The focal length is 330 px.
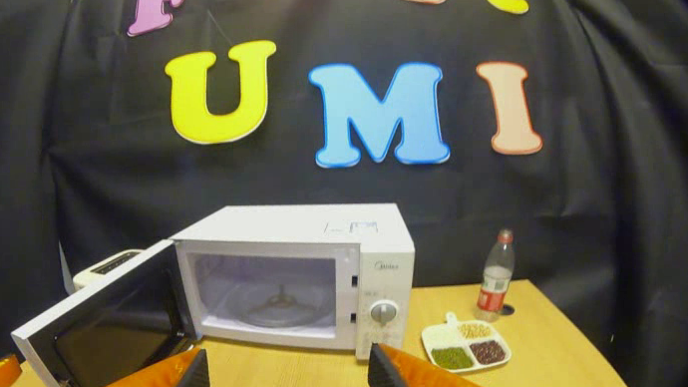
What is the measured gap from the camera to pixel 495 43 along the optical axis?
76.8 cm

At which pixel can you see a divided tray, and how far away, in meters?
[465,345], 0.502 meters

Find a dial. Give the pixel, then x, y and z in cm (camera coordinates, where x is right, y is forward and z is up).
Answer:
(384, 312), at (6.7, 45.4, -20.3)

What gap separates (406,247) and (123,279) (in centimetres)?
39.0

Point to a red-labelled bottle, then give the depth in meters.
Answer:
(495,290), 0.591 meters

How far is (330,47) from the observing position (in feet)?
2.473

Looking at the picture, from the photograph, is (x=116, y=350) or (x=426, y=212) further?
(x=426, y=212)

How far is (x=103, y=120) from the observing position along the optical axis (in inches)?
28.85

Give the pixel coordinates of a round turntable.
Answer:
[272,315]

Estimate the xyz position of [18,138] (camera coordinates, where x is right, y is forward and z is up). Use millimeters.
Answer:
(-1001, 599, 241)

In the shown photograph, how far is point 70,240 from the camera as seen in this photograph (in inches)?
29.25

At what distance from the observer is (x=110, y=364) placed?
24.3cm

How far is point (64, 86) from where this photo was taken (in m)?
0.688

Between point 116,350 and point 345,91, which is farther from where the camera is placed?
point 345,91

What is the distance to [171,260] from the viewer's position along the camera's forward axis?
0.437 metres

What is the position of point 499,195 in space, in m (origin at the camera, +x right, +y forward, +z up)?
(0.424, 0.799, 0.001)

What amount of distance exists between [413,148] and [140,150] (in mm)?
733

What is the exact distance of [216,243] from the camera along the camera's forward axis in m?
0.462

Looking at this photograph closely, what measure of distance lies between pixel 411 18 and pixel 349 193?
1.908 feet

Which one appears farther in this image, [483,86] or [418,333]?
[483,86]

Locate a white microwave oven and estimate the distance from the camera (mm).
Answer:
(297,277), 571 mm

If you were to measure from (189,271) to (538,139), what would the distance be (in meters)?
0.938
